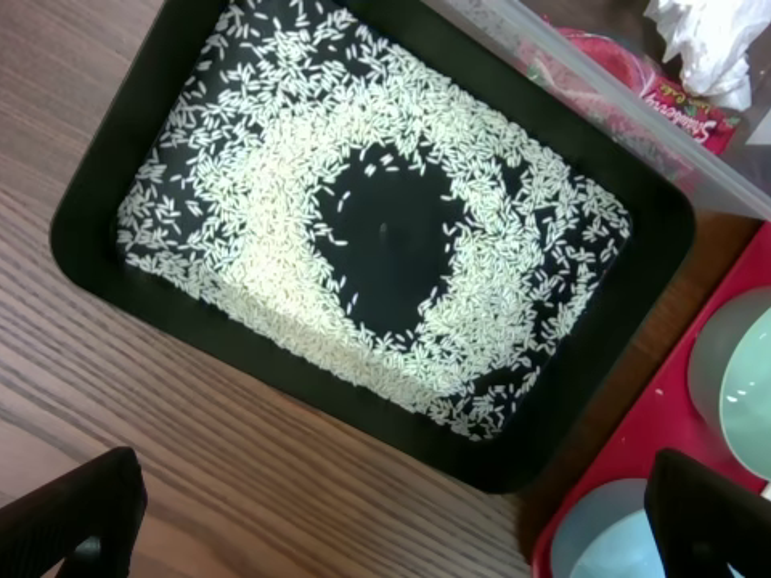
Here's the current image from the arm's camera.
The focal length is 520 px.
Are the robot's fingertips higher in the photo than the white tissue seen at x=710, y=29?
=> no
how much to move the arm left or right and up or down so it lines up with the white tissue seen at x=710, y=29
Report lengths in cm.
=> right by 15.0 cm, then up by 7.6 cm
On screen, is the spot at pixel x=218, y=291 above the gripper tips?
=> yes
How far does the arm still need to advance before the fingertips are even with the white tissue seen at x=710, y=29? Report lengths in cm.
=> about 20.9 cm
